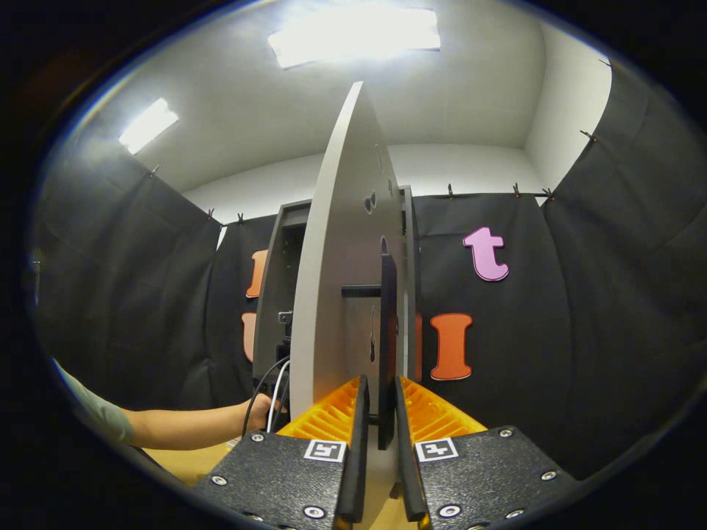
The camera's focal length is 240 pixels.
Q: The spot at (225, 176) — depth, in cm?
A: 248.6
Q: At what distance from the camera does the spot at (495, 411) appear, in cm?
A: 59.5
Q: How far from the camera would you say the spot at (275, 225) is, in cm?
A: 67.5
